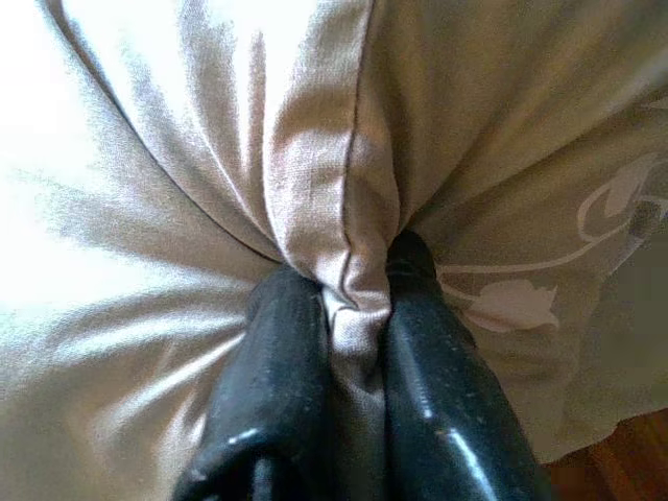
Euclidean distance the cloth at (x=356, y=303) to the point at (x=235, y=224) (centimeters) = 3.7
camera-to-cloth at (x=356, y=303) distance (centimeters) = 6.7
viewer distance to the point at (x=235, y=224) (centimeters) = 9.0
the point at (x=528, y=208) depth (centimeters) = 9.8
the point at (x=228, y=112) observed depth (centimeters) = 7.6
the point at (x=130, y=156) depth estimate (centimeters) = 9.1
